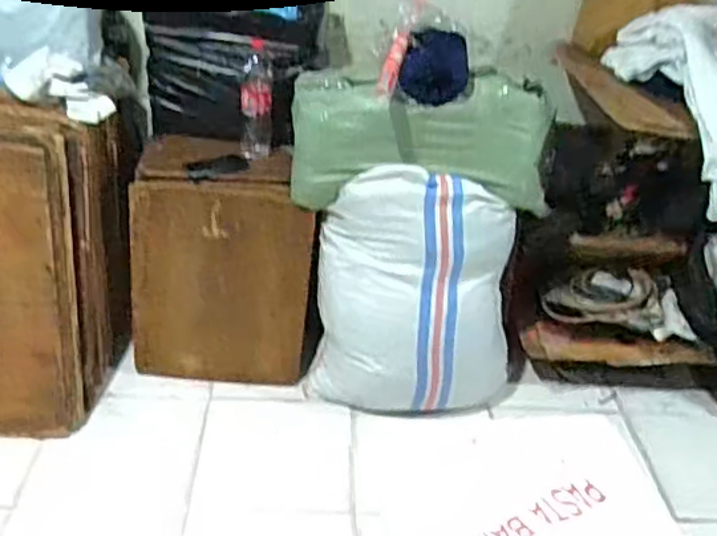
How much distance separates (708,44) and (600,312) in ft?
2.585

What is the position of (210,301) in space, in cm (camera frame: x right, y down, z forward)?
(-42.4, 9.7, 214.2)

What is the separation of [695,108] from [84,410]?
5.850 feet

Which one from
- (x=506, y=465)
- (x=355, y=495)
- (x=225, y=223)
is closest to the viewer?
(x=506, y=465)

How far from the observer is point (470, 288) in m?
1.967

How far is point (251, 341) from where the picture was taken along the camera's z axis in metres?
2.174

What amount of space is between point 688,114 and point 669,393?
88.8 cm

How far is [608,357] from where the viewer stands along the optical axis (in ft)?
7.743

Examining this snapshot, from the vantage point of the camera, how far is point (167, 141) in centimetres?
220.7

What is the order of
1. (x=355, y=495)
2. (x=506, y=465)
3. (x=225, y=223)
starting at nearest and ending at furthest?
(x=506, y=465)
(x=355, y=495)
(x=225, y=223)

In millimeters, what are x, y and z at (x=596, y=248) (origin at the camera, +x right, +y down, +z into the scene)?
(748, -60, 2346)

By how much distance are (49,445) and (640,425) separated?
1683 millimetres

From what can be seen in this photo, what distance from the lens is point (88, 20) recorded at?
78.00 inches

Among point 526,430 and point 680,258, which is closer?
point 526,430

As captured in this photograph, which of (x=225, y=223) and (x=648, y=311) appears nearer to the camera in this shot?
(x=225, y=223)

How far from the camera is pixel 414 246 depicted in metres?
1.939

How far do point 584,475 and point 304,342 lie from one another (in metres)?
1.101

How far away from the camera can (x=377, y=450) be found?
1.978 metres

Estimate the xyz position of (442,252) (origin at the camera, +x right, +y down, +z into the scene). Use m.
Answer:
(0.216, -0.039, 1.916)

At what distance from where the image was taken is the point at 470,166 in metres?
1.957

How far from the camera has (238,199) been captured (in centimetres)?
203.5

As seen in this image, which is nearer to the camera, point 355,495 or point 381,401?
point 355,495

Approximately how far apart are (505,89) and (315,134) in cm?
50.0
